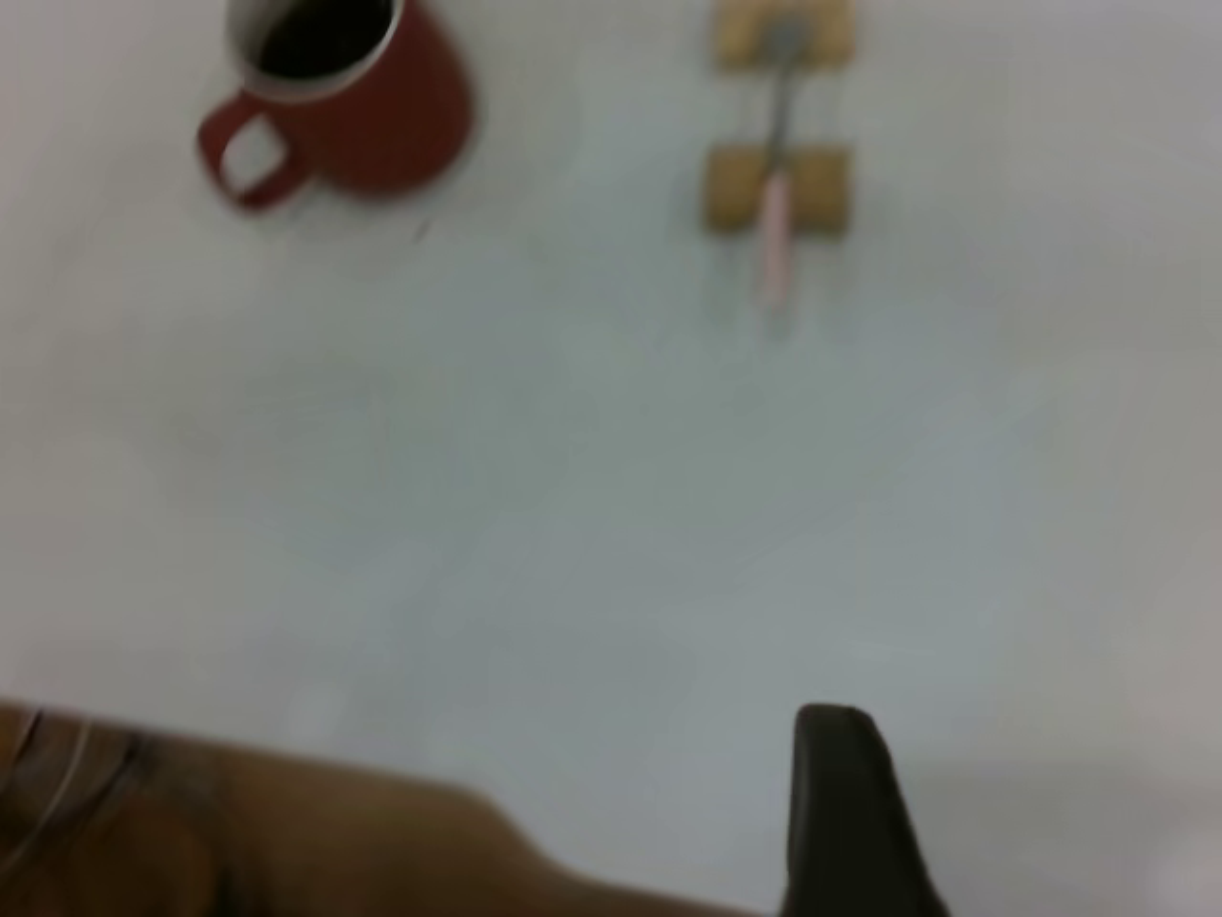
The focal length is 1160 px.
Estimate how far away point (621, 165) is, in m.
0.528
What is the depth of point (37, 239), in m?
0.556
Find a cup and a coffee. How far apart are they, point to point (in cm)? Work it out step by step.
Cup: pixel (379, 125), depth ≈ 47.8 cm
Coffee: pixel (319, 37), depth ≈ 49.8 cm
Offset across the image ≈ 5.2 cm
Depth offset = 49.8 - 47.8 = 2.0 cm
Total distance = √(offset across the image² + depth offset²) = √(5.2² + 2.0²) = 5.6 cm
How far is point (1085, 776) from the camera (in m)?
0.431
